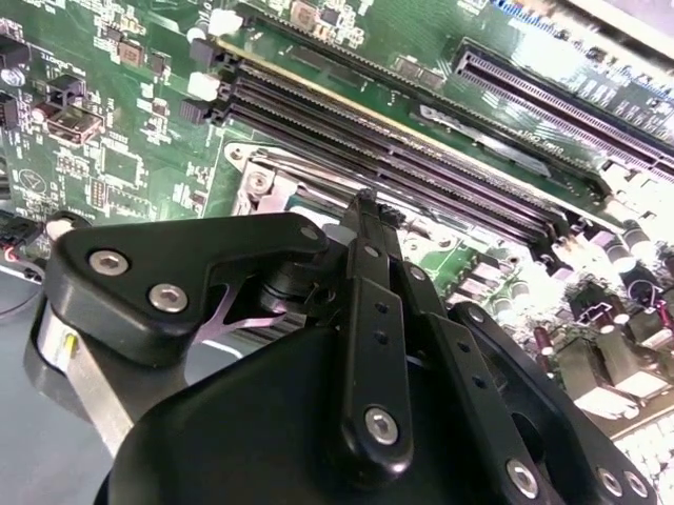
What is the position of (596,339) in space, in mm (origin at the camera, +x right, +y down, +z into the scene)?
(128, 44, 203)

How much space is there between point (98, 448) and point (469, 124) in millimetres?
204

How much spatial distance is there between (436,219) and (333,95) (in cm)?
7.9

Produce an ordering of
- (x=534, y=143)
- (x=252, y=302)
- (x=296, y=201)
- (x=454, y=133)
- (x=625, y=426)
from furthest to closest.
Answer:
1. (x=625, y=426)
2. (x=296, y=201)
3. (x=534, y=143)
4. (x=454, y=133)
5. (x=252, y=302)

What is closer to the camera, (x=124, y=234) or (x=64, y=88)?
(x=124, y=234)

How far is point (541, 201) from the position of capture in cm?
15.9

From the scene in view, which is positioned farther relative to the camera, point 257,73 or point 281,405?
point 257,73

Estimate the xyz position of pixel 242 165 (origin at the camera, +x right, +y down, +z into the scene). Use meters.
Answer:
(-0.037, -0.034, 0.168)

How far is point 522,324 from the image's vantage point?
0.207m

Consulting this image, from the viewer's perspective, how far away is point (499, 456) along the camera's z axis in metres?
0.066

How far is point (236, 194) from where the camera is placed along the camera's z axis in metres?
0.178

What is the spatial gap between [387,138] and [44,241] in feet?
0.600

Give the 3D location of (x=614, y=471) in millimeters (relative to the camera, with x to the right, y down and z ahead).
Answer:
(54, 43, 80)

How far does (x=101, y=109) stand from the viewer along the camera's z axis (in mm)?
162

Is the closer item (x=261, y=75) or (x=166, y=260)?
(x=166, y=260)

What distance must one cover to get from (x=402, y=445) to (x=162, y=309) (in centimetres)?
4.4

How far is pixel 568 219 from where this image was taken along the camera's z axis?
0.504 feet

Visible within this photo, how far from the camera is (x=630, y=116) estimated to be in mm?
137

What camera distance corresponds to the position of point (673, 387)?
0.588 feet

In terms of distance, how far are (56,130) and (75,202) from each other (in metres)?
0.047

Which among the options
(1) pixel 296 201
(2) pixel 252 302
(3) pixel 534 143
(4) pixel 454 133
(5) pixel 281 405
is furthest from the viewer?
(1) pixel 296 201

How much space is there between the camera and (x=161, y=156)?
0.172m

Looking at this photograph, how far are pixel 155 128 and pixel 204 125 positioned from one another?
0.021 m
